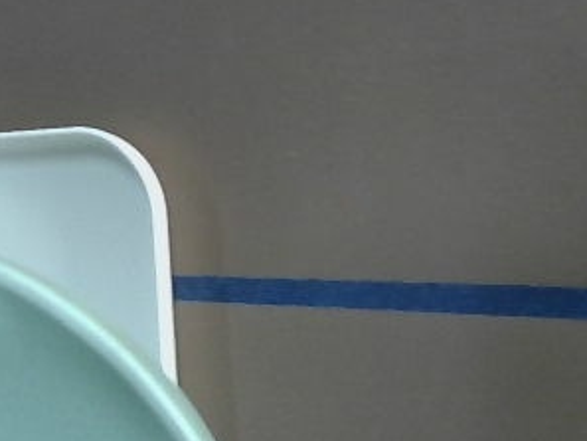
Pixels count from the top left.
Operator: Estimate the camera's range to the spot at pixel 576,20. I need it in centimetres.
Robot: Approximately 28.5 cm
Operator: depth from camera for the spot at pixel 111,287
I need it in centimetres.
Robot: Approximately 35.1 cm
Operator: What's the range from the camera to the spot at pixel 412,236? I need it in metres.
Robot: Approximately 0.310 m
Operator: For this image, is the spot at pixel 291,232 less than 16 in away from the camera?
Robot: Yes
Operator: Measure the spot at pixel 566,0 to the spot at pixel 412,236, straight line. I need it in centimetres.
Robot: Approximately 8.8 cm
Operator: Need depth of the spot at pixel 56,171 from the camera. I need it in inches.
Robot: Approximately 14.0 in
